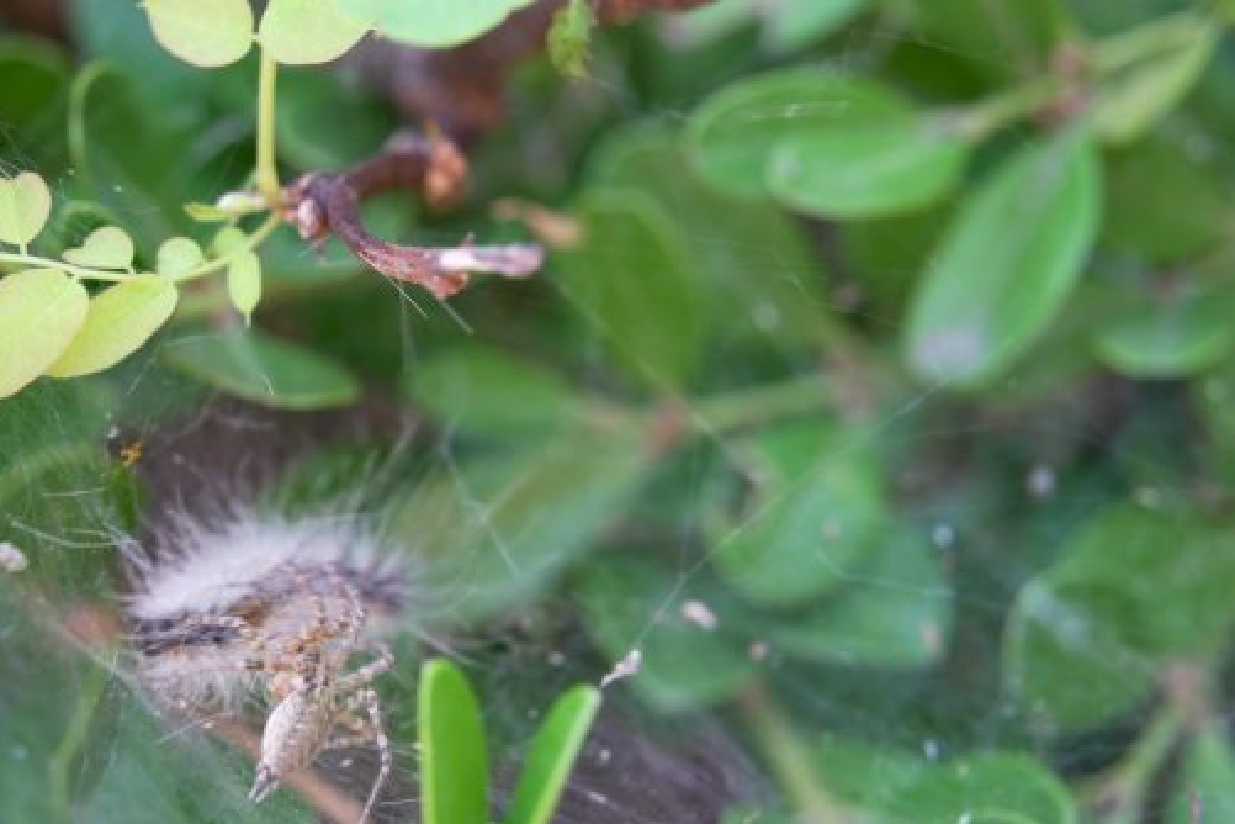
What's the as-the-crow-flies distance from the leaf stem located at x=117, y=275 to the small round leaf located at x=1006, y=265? 7.1 cm or so.
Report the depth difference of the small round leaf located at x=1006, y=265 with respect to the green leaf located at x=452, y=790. Roughly 5.4 cm farther from the camera.
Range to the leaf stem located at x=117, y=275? Its depth is about 15.0 cm.
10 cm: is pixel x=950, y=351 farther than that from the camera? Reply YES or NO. YES
